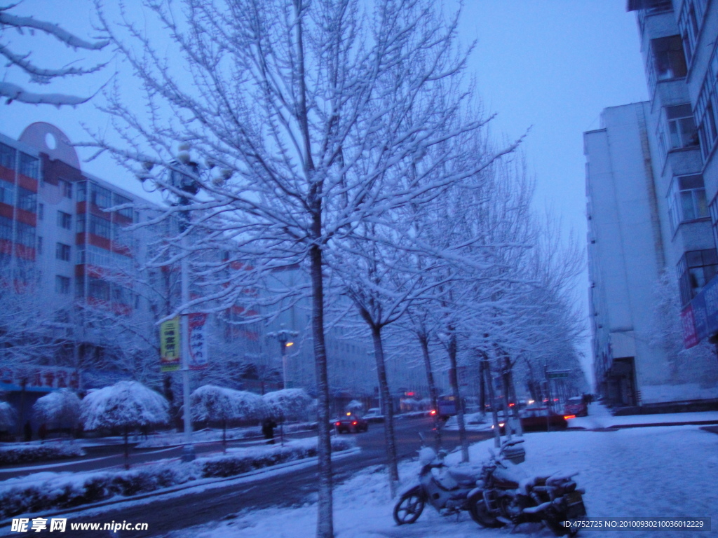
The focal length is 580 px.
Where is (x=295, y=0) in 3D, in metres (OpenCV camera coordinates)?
(-0.91, -3.87, 8.34)

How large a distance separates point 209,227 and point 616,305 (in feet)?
151

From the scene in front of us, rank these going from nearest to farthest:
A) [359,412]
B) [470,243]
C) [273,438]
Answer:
[470,243]
[273,438]
[359,412]

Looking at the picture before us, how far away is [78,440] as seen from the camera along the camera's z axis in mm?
39406

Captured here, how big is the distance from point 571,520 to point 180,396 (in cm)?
3746

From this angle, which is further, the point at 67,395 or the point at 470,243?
the point at 67,395

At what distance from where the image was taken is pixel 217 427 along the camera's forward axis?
5300 centimetres

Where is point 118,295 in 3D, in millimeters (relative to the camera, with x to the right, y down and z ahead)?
(-18267, 2000, 44094)

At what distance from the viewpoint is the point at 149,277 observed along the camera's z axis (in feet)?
124

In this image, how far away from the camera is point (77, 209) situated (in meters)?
45.1

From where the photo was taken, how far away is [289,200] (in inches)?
315

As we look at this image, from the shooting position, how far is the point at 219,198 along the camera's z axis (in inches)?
317

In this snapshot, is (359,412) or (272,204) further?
(359,412)

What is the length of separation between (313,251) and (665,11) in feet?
97.6

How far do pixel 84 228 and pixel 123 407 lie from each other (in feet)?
98.6

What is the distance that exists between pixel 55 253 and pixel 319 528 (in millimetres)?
41900

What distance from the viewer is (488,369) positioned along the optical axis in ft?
66.9

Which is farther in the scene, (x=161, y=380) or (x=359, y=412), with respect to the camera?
(x=359, y=412)

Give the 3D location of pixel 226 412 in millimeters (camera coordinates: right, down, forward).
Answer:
(-5687, 6138, 24812)

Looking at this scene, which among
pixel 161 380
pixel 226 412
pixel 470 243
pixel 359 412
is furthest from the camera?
pixel 359 412

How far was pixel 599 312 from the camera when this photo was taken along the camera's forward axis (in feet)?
234

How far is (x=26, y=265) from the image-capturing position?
117 feet

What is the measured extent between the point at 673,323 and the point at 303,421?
117 feet
